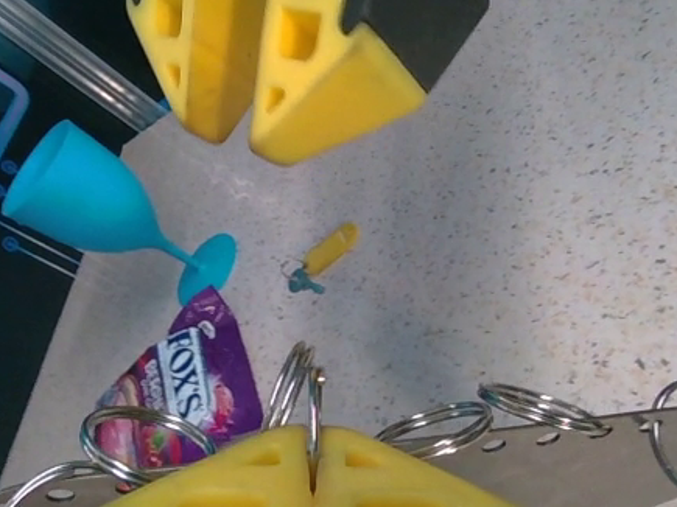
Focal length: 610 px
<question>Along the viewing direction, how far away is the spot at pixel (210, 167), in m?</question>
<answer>about 0.632 m</answer>
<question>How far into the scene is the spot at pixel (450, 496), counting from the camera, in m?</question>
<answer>about 0.071 m</answer>
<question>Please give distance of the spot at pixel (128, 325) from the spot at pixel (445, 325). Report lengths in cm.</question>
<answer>about 36.0 cm</answer>
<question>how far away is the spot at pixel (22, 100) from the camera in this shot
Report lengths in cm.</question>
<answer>about 75.4 cm</answer>
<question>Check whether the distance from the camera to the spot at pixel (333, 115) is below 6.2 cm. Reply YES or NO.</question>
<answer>NO</answer>
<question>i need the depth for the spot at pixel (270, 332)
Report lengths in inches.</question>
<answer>about 16.9 in</answer>
